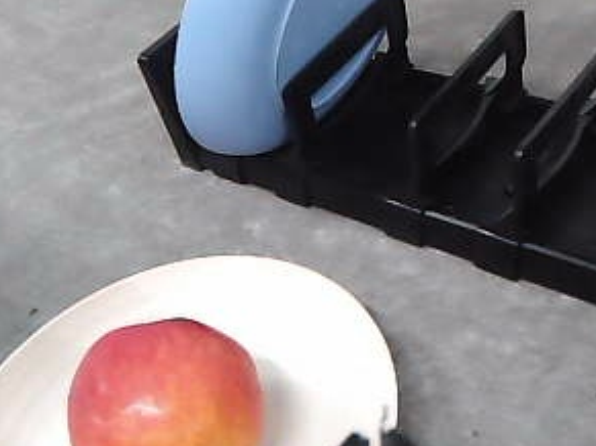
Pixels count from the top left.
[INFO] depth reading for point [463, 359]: 42 cm.
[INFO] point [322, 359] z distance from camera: 43 cm.
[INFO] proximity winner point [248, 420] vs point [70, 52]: Point [248, 420].
